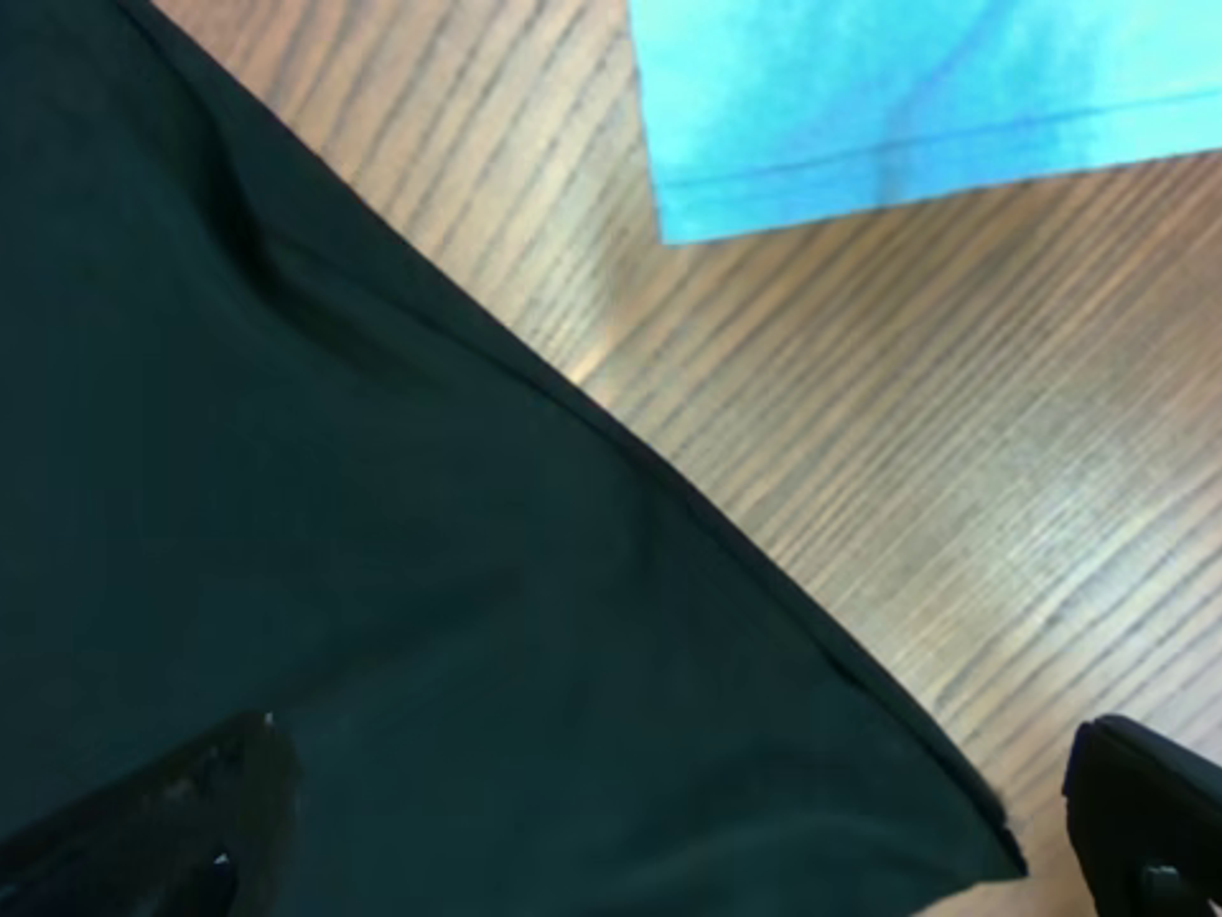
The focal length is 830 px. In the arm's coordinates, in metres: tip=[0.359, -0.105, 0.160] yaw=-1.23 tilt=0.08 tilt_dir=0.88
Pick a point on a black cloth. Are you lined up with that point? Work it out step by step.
Black cloth: at (260, 495)
Going straight down, the gripper lands at: (705, 373)
Error right in the image ~ -0.148 m
Error up in the image ~ -0.045 m
Image right, in the arm's axes = (cos(yaw), sin(yaw)) = (cos(-1.23), sin(-1.23)) = (0.334, -0.942)
Image up, in the arm's axes = (-sin(yaw), cos(yaw)) = (0.942, 0.334)
Move = error right * image right + error up * image up = -0.148 * (0.334, -0.942) + (-0.045) * (0.942, 0.334) = (-0.092, 0.124) m
Goal = tip + move = (0.359, -0.105) + (-0.092, 0.124) = (0.267, 0.019) m
Length of the move = sqrt((-0.092)**2 + 0.124**2) = 0.154 m
Lined up (within 0.02 m)? 0.154 >= 0.02, so no
